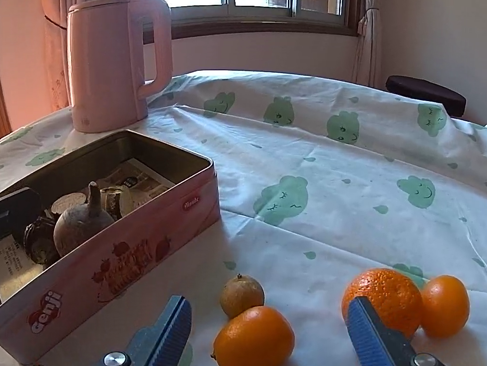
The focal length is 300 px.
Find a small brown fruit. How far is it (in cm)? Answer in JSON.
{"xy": [243, 295], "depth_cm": 15.5}
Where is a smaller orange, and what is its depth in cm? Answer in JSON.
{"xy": [445, 306], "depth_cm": 13.7}
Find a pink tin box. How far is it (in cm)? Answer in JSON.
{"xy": [149, 248], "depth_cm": 18.4}
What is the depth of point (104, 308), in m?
0.164
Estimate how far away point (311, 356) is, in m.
0.146
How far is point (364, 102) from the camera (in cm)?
35.9
